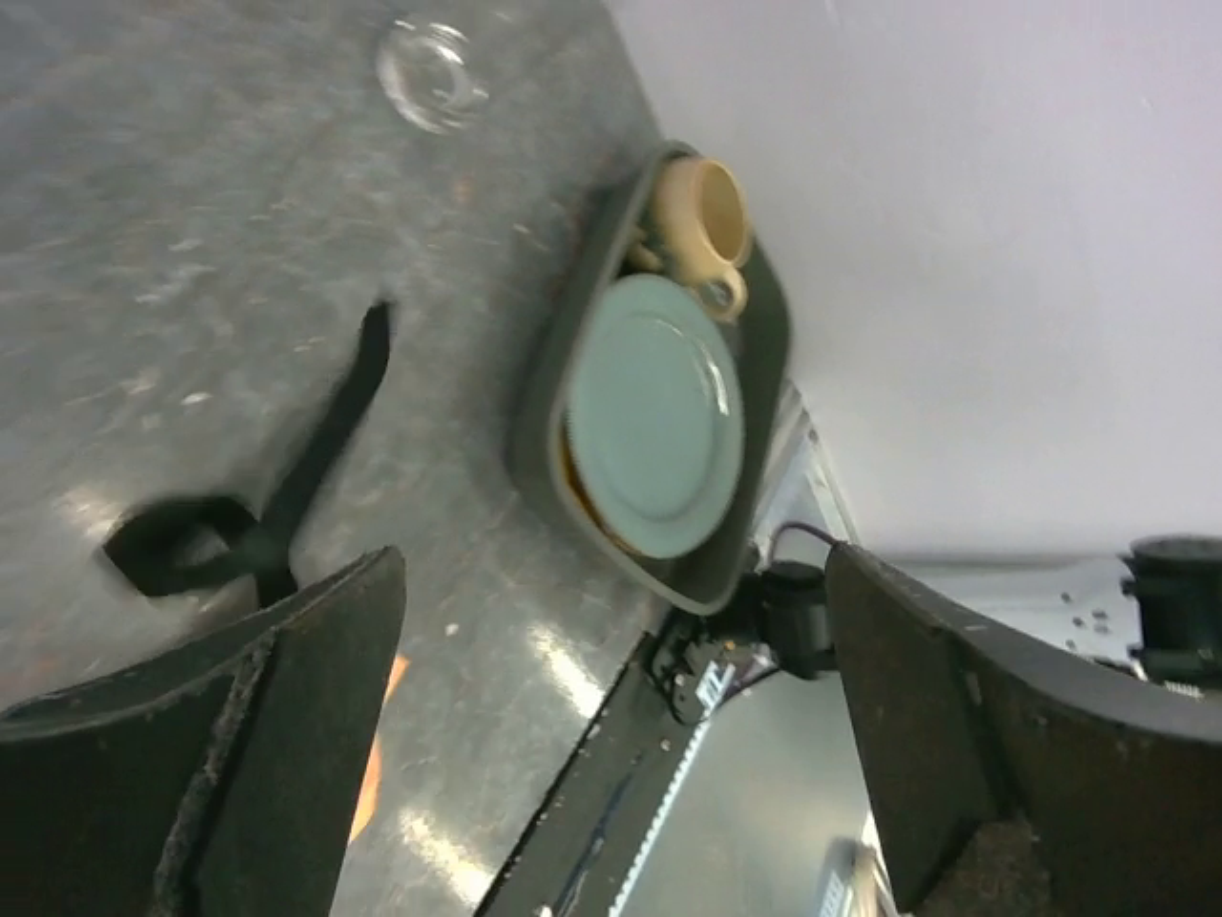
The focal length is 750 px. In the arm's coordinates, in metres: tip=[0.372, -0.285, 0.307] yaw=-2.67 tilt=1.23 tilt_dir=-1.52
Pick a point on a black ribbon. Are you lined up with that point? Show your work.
Black ribbon: at (329, 425)
Where the gripper would land if lowered vertically: (136, 569)
Offset right in the image ≈ 0.090 m
Offset up in the image ≈ 0.082 m
Image right, in the arm's axes = (cos(yaw), sin(yaw)) = (cos(-2.67), sin(-2.67)) = (-0.891, -0.454)
Image up, in the arm's axes = (-sin(yaw), cos(yaw)) = (0.454, -0.891)
Move = offset right * image right + offset up * image up = 0.090 * (-0.891, -0.454) + 0.082 * (0.454, -0.891) = (-0.043, -0.114) m
New position = tip + move = (0.372, -0.285) + (-0.043, -0.114) = (0.329, -0.399) m
Distance to move = sqrt((-0.043)^2 + (-0.114)^2) = 0.122 m
Lined up (within 0.02 m)? 0.122 >= 0.02, so no
